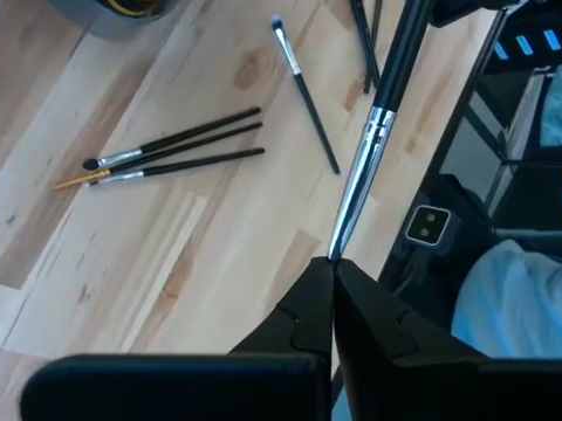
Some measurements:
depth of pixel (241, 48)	31.1 centimeters
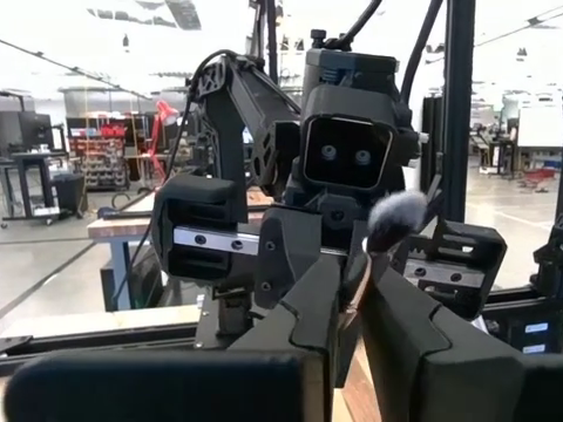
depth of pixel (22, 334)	66.2 centimeters
